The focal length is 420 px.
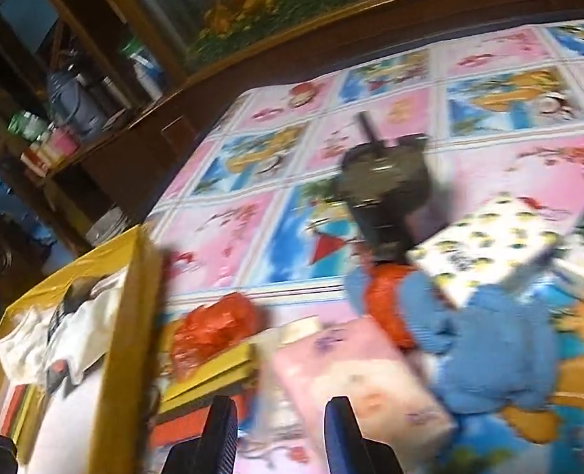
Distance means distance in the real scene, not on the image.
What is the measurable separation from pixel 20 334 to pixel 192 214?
239 millimetres

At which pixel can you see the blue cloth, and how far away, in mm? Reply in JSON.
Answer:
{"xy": [494, 353], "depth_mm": 145}

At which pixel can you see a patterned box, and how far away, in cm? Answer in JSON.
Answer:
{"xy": [487, 245], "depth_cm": 20.2}

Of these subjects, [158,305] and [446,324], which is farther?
[158,305]

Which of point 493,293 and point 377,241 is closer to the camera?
point 493,293

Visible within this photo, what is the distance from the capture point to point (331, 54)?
4.107ft

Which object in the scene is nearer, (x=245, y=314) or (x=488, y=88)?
(x=245, y=314)

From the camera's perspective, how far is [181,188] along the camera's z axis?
514 mm

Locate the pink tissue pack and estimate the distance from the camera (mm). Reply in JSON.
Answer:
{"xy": [365, 387], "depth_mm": 169}

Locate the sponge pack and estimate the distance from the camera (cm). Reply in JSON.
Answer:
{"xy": [210, 381], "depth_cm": 22.0}

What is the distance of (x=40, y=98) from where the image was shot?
1.91 m

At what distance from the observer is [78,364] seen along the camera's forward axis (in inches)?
11.00

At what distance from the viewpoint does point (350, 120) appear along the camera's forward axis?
0.46 meters

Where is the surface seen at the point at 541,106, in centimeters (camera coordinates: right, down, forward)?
(22.4, -12.6, 31.6)

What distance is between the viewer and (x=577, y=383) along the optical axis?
0.491ft

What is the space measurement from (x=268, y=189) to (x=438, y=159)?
0.571 feet

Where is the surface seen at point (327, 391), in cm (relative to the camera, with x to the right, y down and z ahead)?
(1.6, 6.7, 17.1)

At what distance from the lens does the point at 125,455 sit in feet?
0.74

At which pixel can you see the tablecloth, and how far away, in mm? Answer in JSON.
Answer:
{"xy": [521, 117], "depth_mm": 317}

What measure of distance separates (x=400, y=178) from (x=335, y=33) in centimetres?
114.6

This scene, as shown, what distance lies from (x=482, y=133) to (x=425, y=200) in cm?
14.4

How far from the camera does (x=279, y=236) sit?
0.35 meters
